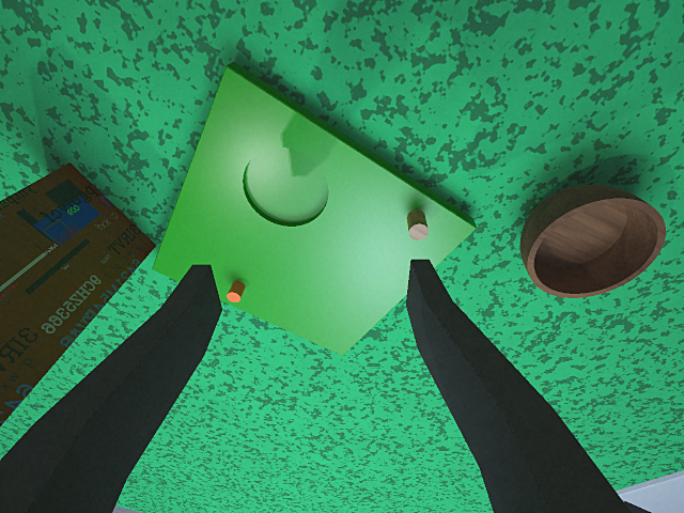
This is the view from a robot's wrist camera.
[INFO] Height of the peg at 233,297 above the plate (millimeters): 11
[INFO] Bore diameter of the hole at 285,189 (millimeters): 47
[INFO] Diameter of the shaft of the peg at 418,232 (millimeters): 10
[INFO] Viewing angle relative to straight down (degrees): 37
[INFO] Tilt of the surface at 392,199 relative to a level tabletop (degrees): 0
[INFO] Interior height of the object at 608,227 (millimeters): 21
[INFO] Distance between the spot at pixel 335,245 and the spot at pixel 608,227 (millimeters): 153
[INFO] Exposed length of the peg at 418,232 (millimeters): 15
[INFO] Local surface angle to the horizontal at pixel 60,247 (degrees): 90
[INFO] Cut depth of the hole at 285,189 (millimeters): 4
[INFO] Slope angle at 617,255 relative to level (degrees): 78
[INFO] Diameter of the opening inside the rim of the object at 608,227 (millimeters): 57
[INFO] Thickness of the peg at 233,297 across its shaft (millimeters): 9
